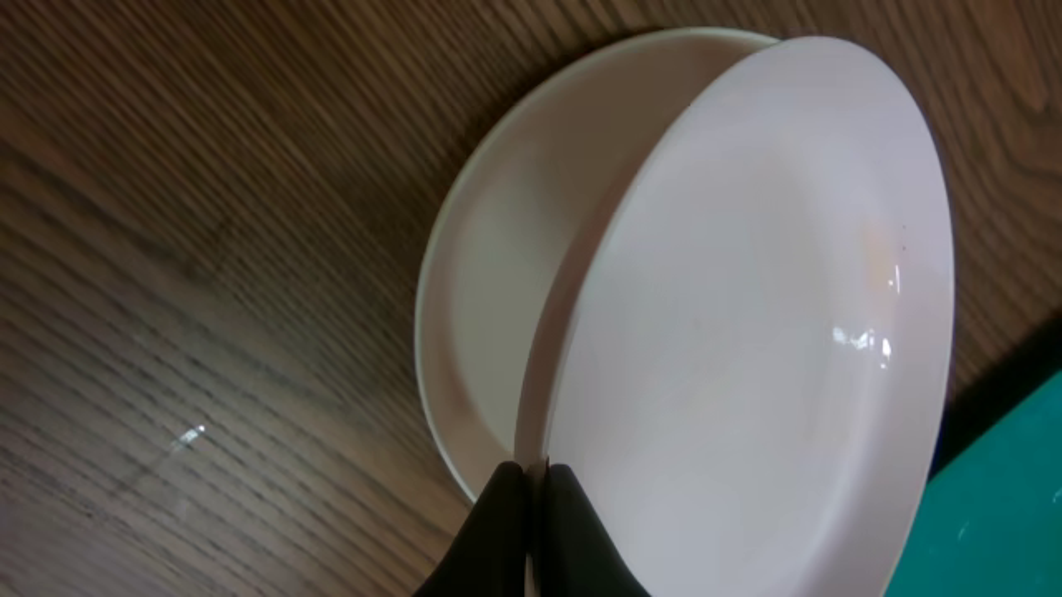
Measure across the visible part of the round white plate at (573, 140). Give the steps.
Actual size ≈ 14.6 cm
Opposite edges: (425, 410), (666, 31)
Size in pixels = √((666 − 425)² + (410 − 31)²) = 449 px
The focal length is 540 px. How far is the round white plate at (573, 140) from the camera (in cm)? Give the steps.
Distance = focal length × actual size / size in pixels = 540 × 14.6 / 449 = 17.6 cm
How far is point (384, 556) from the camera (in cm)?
20.3
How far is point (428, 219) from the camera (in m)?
0.178
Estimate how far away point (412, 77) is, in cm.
16.6
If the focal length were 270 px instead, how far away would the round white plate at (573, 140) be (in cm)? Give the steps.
Distance = focal length × actual size / size in pixels = 270 × 14.6 / 449 = 8.8 cm
